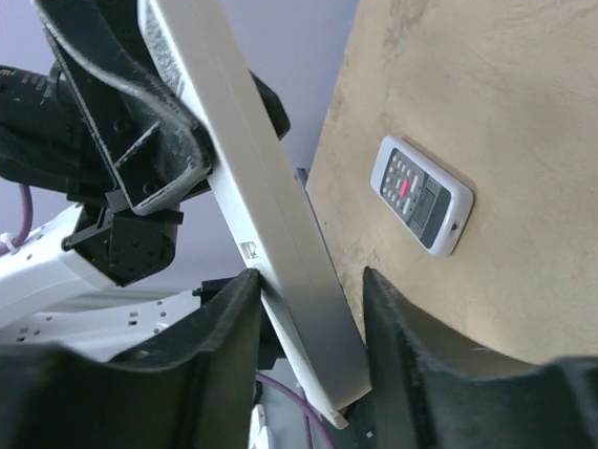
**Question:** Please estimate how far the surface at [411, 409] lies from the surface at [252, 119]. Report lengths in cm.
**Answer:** about 9.1 centimeters

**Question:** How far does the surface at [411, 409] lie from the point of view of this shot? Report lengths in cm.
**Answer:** about 6.7 centimeters

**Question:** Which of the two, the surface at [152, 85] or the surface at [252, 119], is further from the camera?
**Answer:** the surface at [152, 85]

